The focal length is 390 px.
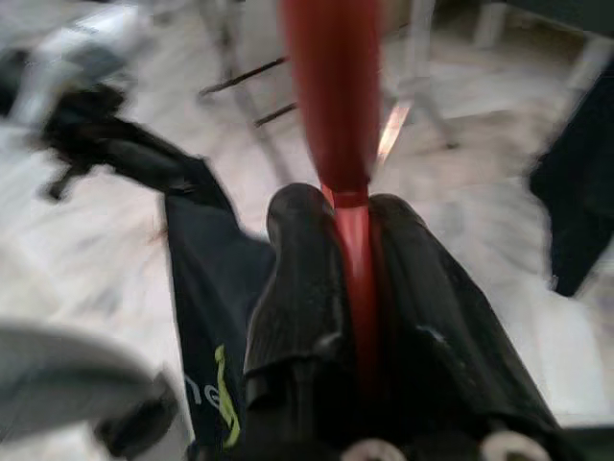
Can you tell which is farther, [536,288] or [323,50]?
[536,288]

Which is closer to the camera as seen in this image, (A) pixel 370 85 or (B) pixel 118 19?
(A) pixel 370 85

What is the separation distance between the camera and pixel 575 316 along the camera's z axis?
34.21 inches

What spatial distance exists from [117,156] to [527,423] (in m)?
0.272

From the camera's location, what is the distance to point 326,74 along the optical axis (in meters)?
0.069

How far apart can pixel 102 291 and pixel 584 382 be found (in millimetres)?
1129

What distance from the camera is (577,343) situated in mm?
842

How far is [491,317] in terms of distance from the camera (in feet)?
0.242

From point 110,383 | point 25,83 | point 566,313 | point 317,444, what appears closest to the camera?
point 317,444

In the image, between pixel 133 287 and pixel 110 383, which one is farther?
pixel 133 287

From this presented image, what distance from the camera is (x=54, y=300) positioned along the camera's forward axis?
0.974 meters

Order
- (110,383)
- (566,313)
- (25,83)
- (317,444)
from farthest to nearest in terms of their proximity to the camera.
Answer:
1. (566,313)
2. (110,383)
3. (25,83)
4. (317,444)

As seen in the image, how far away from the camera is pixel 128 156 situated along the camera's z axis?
265 mm

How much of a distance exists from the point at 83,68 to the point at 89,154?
54 millimetres

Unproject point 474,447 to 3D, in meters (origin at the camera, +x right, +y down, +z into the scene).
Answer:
(0.027, 0.036, 0.063)

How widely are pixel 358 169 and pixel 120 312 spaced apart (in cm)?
101.6

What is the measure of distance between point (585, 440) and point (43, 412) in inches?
14.68

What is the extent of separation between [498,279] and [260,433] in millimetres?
970

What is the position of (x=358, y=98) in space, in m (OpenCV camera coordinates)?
(0.009, -0.023, 0.070)

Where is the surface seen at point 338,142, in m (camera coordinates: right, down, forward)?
(0.005, -0.016, 0.073)

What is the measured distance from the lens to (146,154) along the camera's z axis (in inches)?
10.59

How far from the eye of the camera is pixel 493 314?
0.241 ft

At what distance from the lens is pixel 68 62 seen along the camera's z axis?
0.226 m
